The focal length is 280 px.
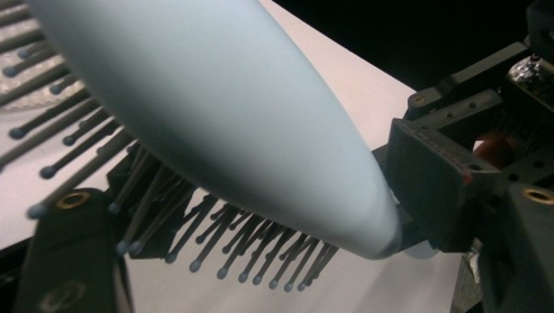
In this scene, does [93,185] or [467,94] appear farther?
[93,185]

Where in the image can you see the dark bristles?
(216, 240)

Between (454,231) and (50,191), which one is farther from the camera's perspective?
(50,191)

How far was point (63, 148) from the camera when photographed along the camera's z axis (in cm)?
19.2

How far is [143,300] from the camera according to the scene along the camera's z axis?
14.9 centimetres

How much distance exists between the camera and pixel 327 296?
0.183 m

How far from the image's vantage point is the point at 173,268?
0.164 meters

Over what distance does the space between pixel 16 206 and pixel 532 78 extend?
26.5 centimetres

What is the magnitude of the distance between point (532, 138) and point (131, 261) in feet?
0.679

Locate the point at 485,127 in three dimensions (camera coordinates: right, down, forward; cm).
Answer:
(10.0, -1.4, 13.5)

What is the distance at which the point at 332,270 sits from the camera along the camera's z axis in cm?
19.8

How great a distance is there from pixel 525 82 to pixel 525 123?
0.056 ft

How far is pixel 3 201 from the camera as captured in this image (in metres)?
0.159

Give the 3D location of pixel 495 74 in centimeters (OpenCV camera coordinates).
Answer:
(10.2, -3.8, 13.1)

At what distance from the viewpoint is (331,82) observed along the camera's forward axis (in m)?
0.378

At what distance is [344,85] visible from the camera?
1.271 feet

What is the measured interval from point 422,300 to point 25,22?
1.039 ft

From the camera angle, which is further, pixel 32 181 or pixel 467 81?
pixel 32 181
